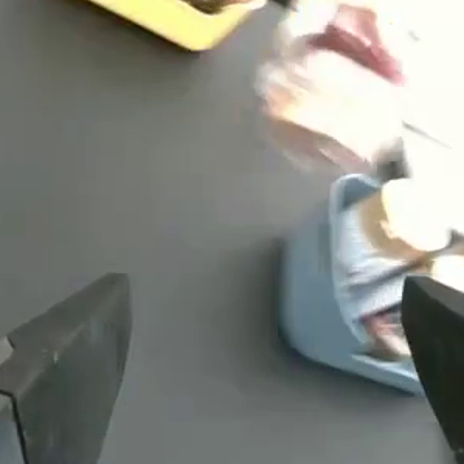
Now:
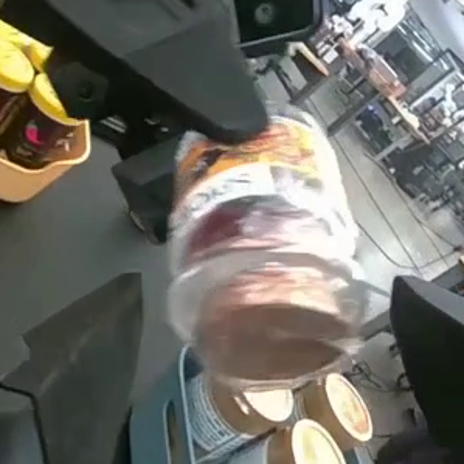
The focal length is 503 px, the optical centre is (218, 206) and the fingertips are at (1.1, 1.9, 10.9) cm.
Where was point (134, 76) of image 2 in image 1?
out of view
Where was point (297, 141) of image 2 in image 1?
out of view
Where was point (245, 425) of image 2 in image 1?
[392, 250]
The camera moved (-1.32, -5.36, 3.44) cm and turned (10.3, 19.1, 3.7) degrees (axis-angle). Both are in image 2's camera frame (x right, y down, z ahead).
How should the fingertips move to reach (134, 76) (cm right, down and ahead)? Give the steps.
Same point in image 1: out of view, so can't triangulate
Depth by eye ≈ 13.0 cm
Right of the camera = (x − centre x) × depth / focal length = (134 − 218) × 13.0 / 503 = -2.2 cm
Down from the camera = (y − centre y) × depth / focal length = (76 − 206) × 13.0 / 503 = -3.4 cm
Offset = (right, down, depth) − fingertips = (-2.2, -3.4, 13.0) − (1.1, 1.9, 10.9) = (-3.3, -5.3, 2.1) cm
Is that point where the fingertips would close? no
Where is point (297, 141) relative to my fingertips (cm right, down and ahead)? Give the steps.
Same point in image 1: out of view, so can't triangulate
Depth by eye ≈ 12.1 cm
Right of the camera = (x − centre x) × depth / focal length = (297 − 218) × 12.1 / 503 = 1.9 cm
Down from the camera = (y − centre y) × depth / focal length = (141 − 206) × 12.1 / 503 = -1.6 cm
Offset = (right, down, depth) − fingertips = (1.9, -1.6, 12.1) − (1.1, 1.9, 10.9) = (0.8, -3.5, 1.2) cm
Is that point where the fingertips would close? no
